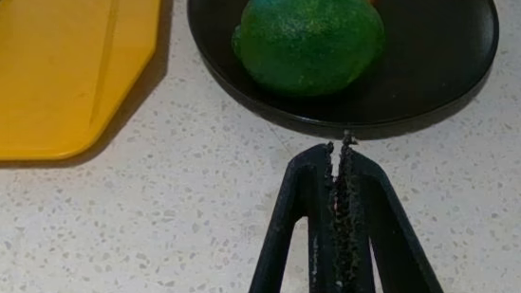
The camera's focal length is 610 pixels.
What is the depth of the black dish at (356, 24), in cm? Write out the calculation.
Physical span ~ 19.7 cm
Opposite edges: (188, 17), (497, 31)
Span in the image = sqrt((497 - 188)**2 + (31 - 17)**2) = 309 px
Depth = focal length * physical span / span in the image = 610 * 19.7 / 309 = 38.9 cm
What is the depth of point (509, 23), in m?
0.419
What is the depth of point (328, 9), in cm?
32.0
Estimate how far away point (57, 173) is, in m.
0.337
